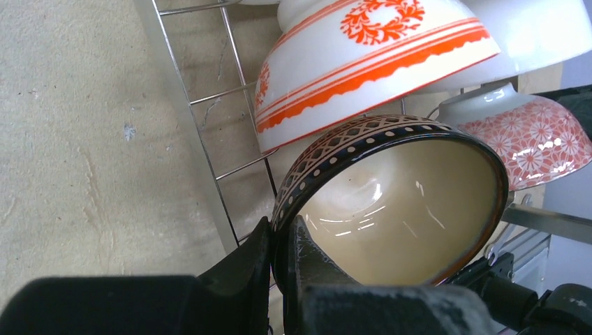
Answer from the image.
**Question:** Is the red-and-white bowl at (370,63) more distant from the camera than 200mm?
**Answer:** no

**Question:** What is the distance between the camera and the dark brown bowl at (405,202)? Report lengths in mm. Number only.
**Answer:** 170

**Question:** What's the distance to pixel (159,181) from the camera position? Report lengths in mm. Number only.
**Answer:** 180

**Question:** what depth is pixel (267,68) at
Report lengths in mm. Number only.
**Answer:** 123

